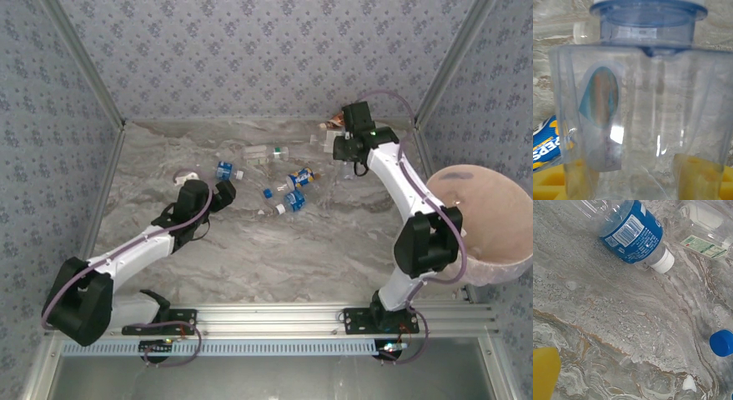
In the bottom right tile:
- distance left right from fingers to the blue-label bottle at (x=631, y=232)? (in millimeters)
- 25mm left or so.
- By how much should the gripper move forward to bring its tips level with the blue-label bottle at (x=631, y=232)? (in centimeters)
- 13.1cm forward.
